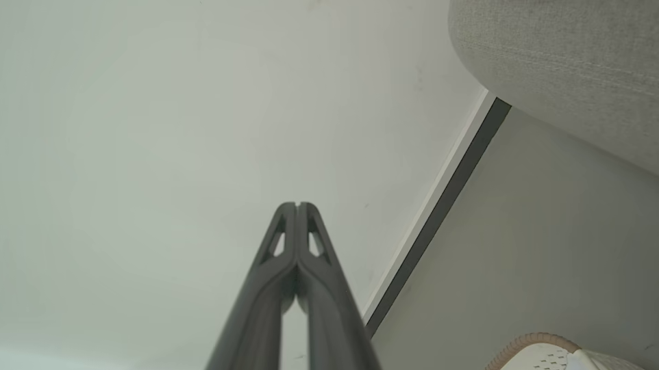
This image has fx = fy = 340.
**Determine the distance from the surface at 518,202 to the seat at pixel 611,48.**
Roughly 19.2 inches.

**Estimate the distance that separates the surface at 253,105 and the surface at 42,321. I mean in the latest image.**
They're about 30.9 inches apart.

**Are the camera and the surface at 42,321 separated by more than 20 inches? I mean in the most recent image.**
Yes.

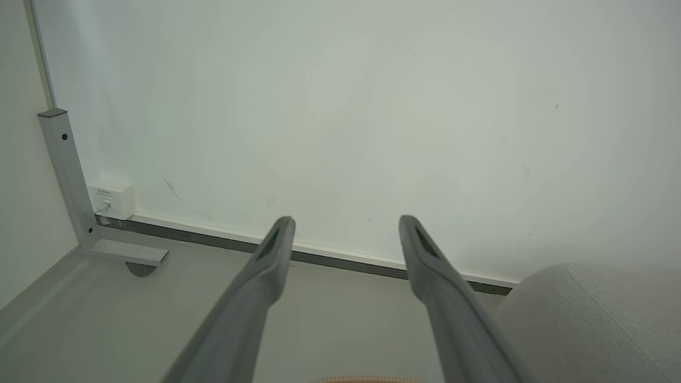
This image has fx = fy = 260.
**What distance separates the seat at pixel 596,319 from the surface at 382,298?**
About 18.3 inches apart.

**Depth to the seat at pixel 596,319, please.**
I'd say 16.4 inches.

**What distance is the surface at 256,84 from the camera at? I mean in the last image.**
Roughly 21.7 inches from the viewpoint.

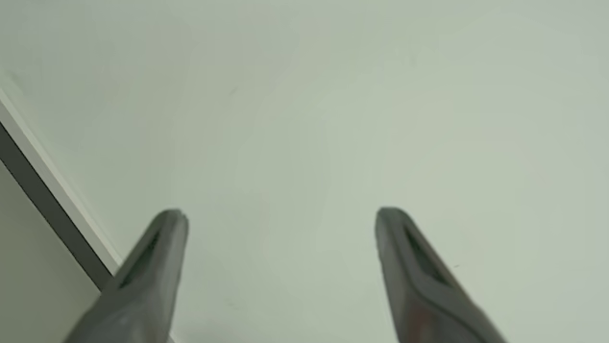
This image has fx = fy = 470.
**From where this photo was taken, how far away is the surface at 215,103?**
Its depth is about 25.0 inches.

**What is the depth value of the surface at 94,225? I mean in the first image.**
About 26.1 inches.

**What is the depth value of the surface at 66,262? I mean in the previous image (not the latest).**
Close to 20.9 inches.

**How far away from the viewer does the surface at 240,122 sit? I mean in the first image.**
24.2 inches or so.

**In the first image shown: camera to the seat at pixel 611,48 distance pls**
Somewhere near 7.5 inches.

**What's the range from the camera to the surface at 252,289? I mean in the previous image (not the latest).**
Looks like 2.9 inches.

